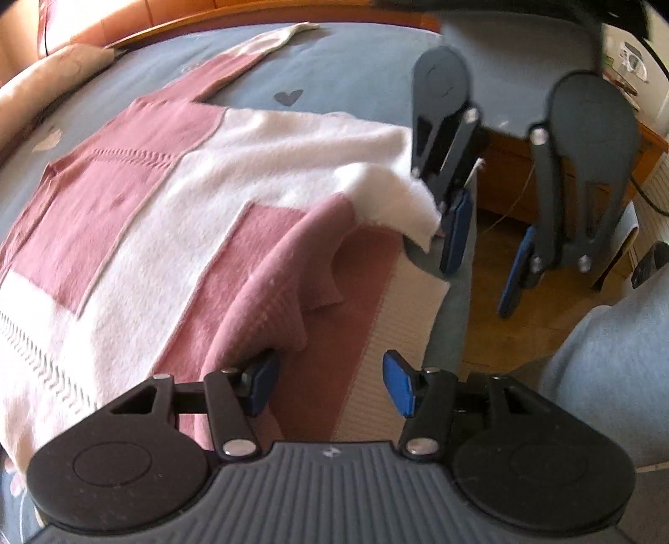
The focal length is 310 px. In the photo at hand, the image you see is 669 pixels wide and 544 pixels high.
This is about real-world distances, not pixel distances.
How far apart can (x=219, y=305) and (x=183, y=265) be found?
0.153 feet

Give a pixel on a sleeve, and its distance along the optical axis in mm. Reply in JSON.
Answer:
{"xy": [267, 45], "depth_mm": 432}

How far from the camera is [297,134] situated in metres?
0.27

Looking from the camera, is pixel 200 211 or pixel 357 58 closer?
pixel 200 211

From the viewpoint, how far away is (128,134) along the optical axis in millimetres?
313

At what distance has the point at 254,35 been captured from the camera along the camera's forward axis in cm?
50.6

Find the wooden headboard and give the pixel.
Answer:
(250,16)

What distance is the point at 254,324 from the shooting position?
12.9 cm

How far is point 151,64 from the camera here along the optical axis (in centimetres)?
50.7

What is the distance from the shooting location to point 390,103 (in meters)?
0.30

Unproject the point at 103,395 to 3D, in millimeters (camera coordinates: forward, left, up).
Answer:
(153, 152, -76)

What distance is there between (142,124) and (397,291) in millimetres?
391

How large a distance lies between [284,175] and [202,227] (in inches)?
3.05

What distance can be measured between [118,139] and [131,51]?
78.6 cm

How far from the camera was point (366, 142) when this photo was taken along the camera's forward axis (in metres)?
0.26

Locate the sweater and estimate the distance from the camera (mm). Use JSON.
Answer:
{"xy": [267, 293], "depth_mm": 136}

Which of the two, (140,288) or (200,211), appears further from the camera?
(200,211)

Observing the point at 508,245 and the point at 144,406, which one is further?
the point at 508,245

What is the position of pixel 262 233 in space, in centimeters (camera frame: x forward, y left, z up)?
(20.9, 4.9, 3.2)

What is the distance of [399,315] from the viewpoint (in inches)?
6.98
